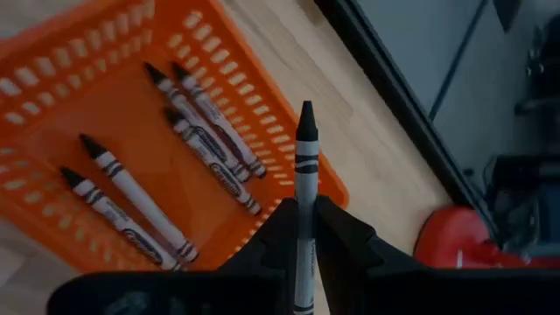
The TCP must translate sideways to align with the grey crayon at 304,201, by 0.2 cm left.
The grey crayon at 304,201 has a depth from the camera of 9.8 cm.
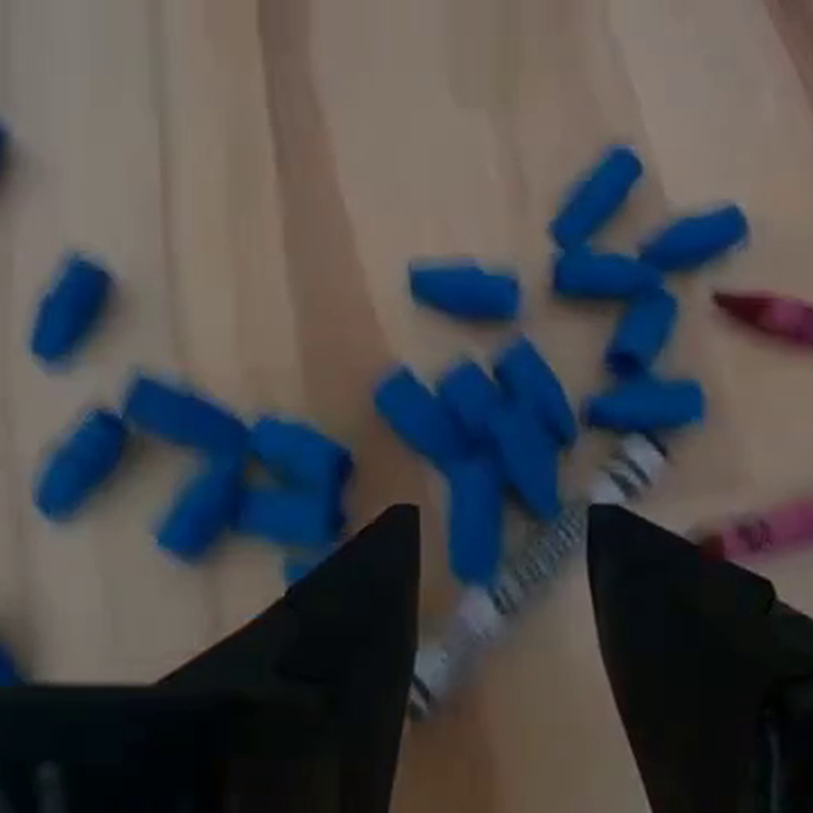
The TCP must translate sideways to align with the grey-white crayon at 527,583, by 0.5 cm right.
The grey-white crayon at 527,583 has a depth from the camera of 14.8 cm.
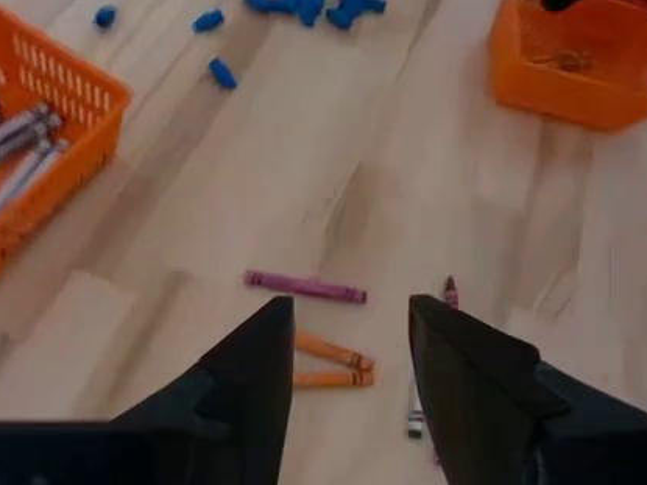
The orange crayons at 334,353 has a depth from the camera of 31.1 cm.
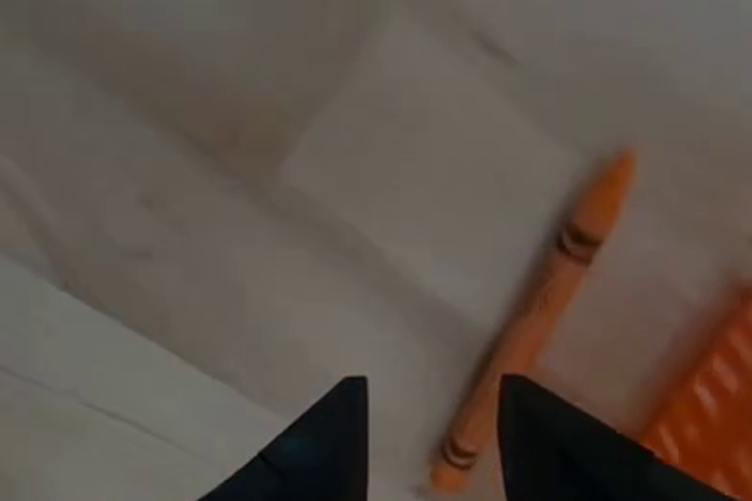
The single orange crayon at 534,322 has a depth from the camera of 14.3 cm.
